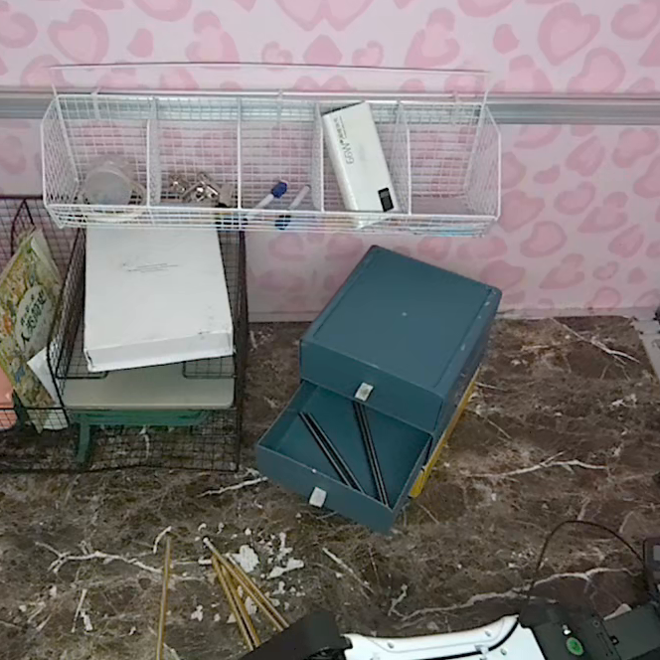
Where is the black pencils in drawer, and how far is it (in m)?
(337, 464), 0.951 m
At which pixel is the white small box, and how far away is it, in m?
(352, 130), 0.926 m
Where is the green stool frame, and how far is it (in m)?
(83, 419), 0.977 m
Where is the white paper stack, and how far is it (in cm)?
(151, 299), 90.4 cm
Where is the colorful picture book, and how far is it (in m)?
(16, 320), 1.000 m
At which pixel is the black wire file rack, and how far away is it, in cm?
(71, 347), 94.9 cm
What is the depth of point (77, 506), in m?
1.01
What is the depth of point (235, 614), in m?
0.91
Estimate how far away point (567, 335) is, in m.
1.21
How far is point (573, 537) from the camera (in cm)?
98.0
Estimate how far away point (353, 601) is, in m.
0.93
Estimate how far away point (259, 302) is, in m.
1.24
